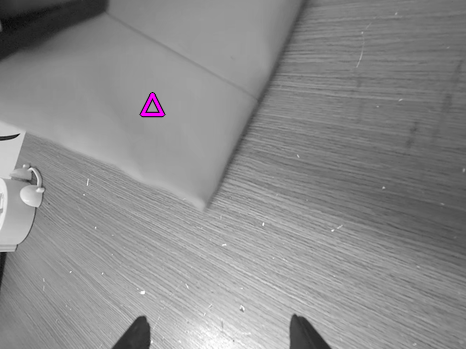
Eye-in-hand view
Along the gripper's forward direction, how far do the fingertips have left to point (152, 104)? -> Around 13.2 centimetres to go.
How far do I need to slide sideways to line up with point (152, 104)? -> 5.1 centimetres to the left.
